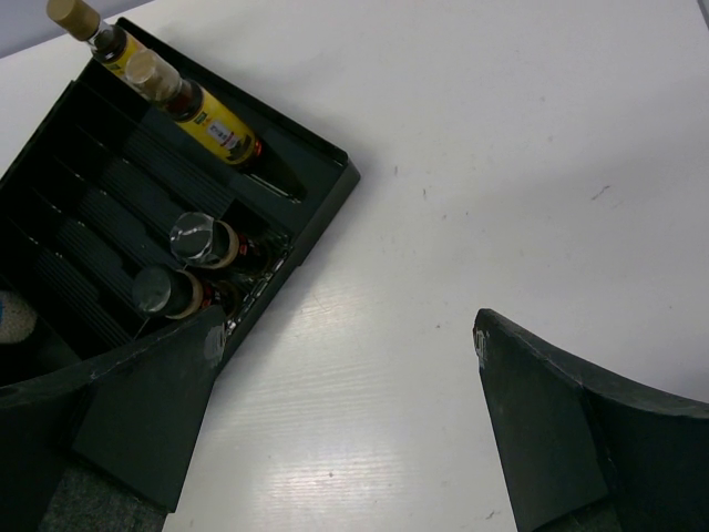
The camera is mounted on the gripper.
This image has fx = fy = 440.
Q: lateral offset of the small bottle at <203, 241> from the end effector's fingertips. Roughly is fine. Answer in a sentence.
The lateral move that lines the hand up with the small bottle at <203, 241> is 12 centimetres left.
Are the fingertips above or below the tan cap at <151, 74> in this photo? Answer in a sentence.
The fingertips appear below the tan cap at <151, 74> in the photo.
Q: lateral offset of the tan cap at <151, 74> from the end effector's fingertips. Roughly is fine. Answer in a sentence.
The lateral move that lines the hand up with the tan cap at <151, 74> is 15 centimetres left.
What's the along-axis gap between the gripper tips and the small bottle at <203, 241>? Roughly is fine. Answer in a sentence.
Projected onto the approach axis, the distance from the fingertips to the small bottle at <203, 241> comes to 14 centimetres.
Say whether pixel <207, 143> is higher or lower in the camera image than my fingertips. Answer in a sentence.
Pixel <207, 143> is higher in the camera image.
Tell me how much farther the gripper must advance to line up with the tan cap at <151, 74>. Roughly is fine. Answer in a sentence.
Along the tool axis, the tan cap at <151, 74> sits beyond the tool tip by 22 centimetres.
